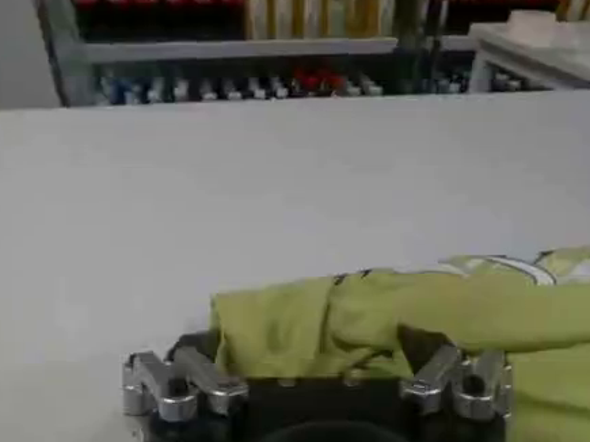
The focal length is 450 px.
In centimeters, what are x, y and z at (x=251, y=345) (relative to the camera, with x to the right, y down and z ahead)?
(-2.2, 6.4, 22.9)

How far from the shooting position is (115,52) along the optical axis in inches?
45.73

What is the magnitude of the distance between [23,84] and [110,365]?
183.1 cm

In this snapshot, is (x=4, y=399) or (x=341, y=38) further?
(x=341, y=38)

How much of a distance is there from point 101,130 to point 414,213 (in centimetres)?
35.7

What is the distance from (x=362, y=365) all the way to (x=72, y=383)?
0.147 m

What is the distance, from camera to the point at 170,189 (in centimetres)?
39.5

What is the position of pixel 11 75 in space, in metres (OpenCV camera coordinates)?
(-1.070, -0.549, 1.660)

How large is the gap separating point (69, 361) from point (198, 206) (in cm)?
16.7

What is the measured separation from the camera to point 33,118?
532 mm

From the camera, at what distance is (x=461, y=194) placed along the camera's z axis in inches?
15.69

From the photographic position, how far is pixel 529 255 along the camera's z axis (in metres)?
0.323

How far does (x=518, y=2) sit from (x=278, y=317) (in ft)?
4.852

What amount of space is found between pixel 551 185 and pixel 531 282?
0.633 ft

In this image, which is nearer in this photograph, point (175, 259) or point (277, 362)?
point (277, 362)

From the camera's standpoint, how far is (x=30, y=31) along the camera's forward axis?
5.238ft

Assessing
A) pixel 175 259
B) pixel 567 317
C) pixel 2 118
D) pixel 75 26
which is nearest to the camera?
pixel 567 317

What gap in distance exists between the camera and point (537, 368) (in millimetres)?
223

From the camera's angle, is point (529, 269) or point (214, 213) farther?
point (214, 213)

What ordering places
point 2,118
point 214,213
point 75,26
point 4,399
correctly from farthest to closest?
point 75,26 > point 2,118 > point 214,213 > point 4,399

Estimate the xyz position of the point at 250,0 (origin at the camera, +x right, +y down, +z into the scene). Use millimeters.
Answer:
(-119, -582, 1187)

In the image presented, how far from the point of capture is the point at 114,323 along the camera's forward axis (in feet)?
0.840

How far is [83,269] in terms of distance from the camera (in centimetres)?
29.7
